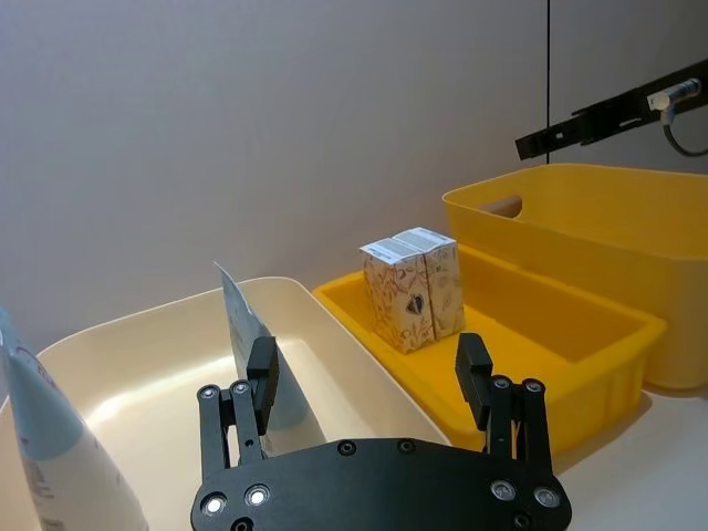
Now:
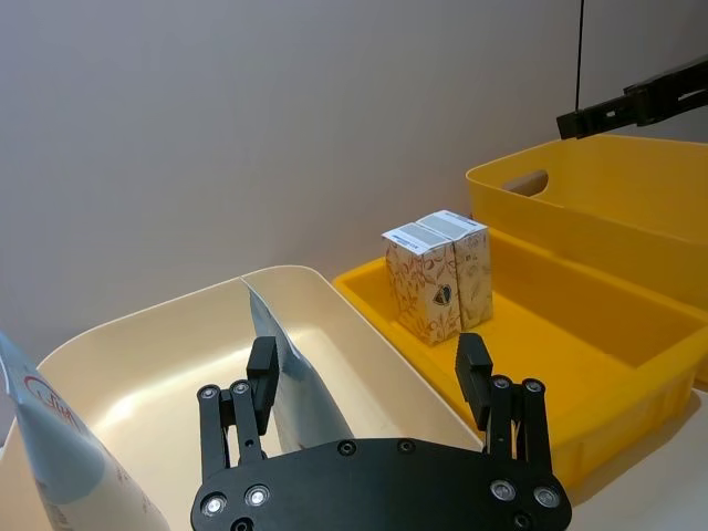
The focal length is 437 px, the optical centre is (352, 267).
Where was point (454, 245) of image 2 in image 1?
[424, 256]
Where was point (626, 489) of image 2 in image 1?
[576, 479]
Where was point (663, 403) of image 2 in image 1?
[611, 398]
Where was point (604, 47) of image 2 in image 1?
[570, 85]
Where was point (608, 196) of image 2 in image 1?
[579, 220]
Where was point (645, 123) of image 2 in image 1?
[587, 142]
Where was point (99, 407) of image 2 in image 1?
[85, 407]
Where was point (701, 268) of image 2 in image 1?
[642, 273]
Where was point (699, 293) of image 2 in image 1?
[642, 297]
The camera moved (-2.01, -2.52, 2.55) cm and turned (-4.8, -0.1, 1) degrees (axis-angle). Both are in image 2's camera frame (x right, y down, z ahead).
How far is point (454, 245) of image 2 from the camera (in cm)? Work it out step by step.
Match in image 1: (424, 256)
Lens distortion: small
With the camera's turn undone = (424, 256) rotated by (4.8, 0.1, -1) degrees = (425, 218)
Shift in x = 425 − 454 = -29 px
Pixels from centre = 425 − 352 = 73 px
Depth = (focal length × move right − pixels from centre × move ahead) / shift = (437 × (-2.01) − 73 × 2.55) / (-29) = (-878.37 − 186.15) / (-29) = -1064.52 / (-29) = 36.7 cm
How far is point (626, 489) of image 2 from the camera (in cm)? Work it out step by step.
Match in image 1: (576, 479)
Lens distortion: small
With the camera's turn undone = (576, 479) rotated by (4.8, 0.1, -1) degrees = (572, 432)
Shift in y = 432 − 489 = -57 px
Pixels from centre = 432 − 267 = 165 px
Depth = (focal length × move down − pixels from centre × move ahead) / shift = (437 × (-2.52) − 165 × 2.55) / (-57) = (-1101.24 − 420.75) / (-57) = -1521.99 / (-57) = 26.7 cm
